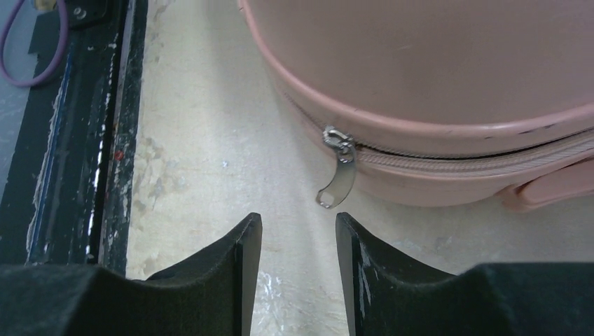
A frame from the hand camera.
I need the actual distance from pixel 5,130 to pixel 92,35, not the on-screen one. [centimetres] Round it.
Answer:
Close to 17 centimetres.
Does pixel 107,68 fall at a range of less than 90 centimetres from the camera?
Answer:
yes
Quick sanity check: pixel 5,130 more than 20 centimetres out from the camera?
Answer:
yes
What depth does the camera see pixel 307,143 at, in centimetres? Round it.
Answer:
28 centimetres, roughly.
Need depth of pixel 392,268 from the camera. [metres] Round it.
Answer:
About 0.08 metres from the camera.
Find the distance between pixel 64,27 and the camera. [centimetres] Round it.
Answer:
Roughly 38 centimetres.
